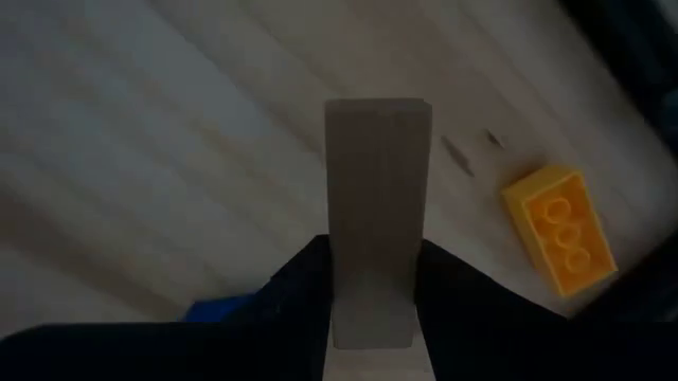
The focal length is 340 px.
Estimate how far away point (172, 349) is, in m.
0.035
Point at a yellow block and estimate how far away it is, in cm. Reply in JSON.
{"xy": [552, 211], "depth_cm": 17.4}
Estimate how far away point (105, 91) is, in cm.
15.8
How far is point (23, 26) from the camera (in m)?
0.149
